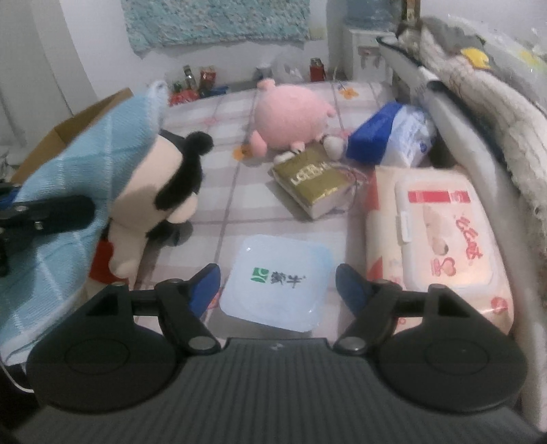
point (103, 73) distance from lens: 118cm
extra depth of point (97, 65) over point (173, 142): 86cm
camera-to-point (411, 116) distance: 28cm
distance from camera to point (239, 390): 4cm
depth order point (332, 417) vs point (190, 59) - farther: point (190, 59)
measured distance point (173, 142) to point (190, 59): 173cm
